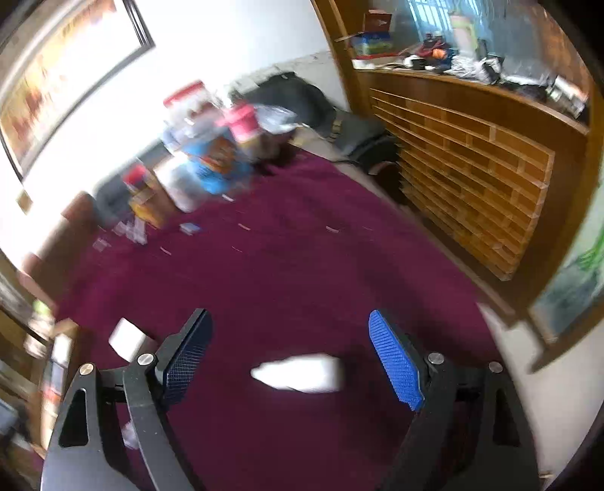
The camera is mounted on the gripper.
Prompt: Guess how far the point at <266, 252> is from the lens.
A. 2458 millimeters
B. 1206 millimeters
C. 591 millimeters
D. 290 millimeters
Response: D

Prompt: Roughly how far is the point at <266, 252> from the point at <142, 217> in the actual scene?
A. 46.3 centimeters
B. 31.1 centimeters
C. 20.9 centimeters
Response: A

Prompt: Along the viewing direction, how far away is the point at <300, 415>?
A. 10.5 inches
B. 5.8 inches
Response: B

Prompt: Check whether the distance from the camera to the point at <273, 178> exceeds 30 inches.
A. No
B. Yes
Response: A

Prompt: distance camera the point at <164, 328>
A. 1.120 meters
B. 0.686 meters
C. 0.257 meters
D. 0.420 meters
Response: C

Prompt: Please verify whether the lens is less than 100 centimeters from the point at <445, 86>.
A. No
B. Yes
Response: B

